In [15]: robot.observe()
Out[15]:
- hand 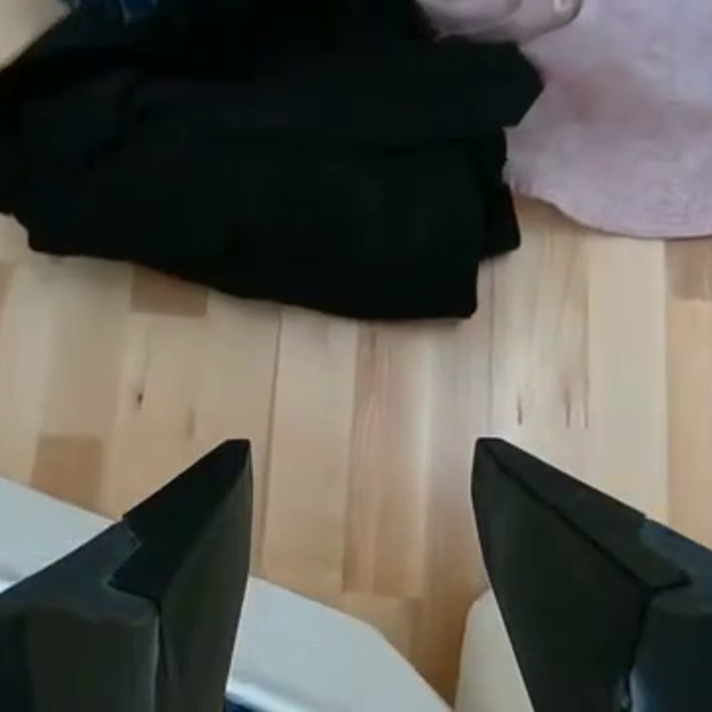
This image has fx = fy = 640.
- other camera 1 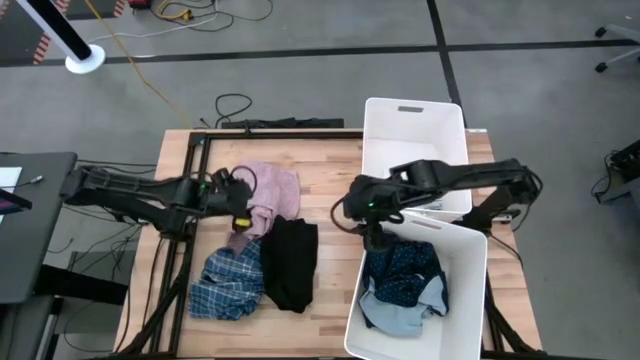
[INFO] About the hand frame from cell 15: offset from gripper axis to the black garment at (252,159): left: 0.033 metres, up: 0.038 metres
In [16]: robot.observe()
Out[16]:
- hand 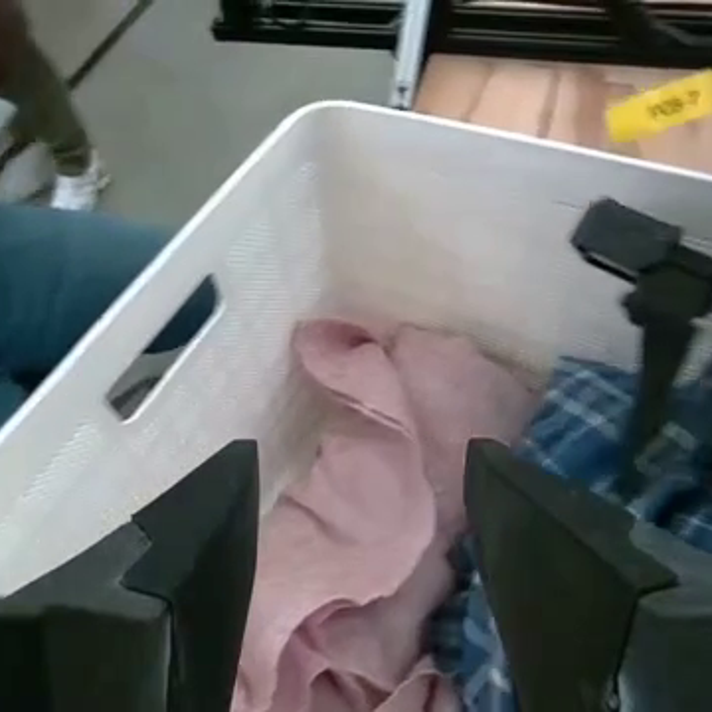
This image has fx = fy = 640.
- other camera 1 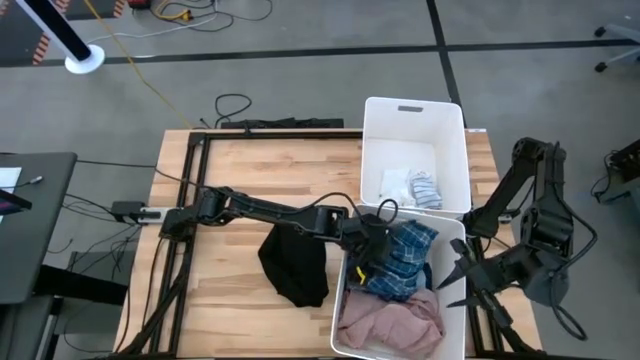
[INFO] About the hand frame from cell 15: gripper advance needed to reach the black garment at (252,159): 0.225 metres
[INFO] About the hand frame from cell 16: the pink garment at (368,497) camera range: 0.329 metres
